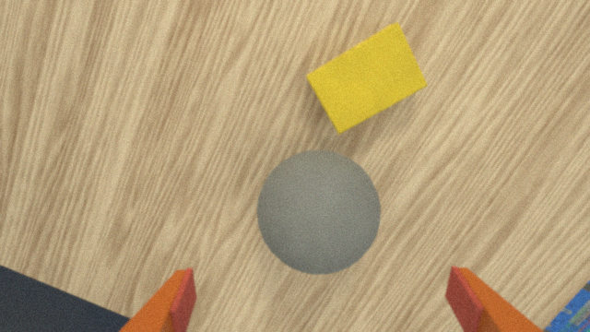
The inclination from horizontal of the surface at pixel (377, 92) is 0°.
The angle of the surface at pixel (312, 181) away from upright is 40°.
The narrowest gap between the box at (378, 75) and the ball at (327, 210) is 1.0cm.
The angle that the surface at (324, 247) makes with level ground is 9°.
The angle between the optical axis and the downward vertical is 18°.
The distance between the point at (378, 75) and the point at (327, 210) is 7.6cm.
